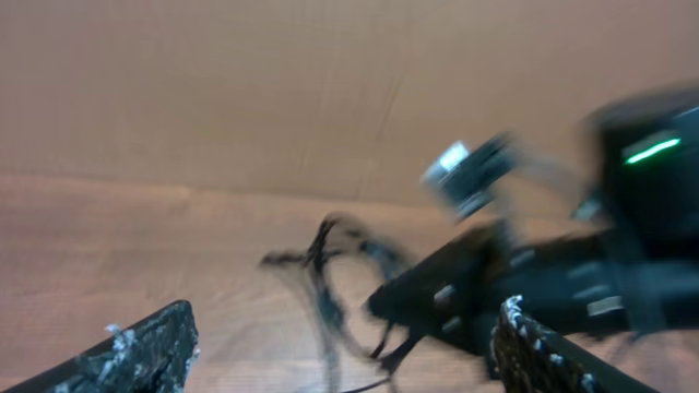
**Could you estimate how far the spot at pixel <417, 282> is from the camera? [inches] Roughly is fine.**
9 inches

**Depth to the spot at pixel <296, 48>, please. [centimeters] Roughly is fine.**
59 centimeters

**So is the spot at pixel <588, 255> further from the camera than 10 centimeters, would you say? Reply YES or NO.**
YES

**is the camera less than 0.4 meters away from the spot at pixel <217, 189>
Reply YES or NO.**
NO

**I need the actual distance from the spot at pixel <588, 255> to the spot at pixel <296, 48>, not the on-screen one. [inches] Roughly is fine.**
21 inches

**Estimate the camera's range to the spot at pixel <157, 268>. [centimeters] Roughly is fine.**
60 centimeters

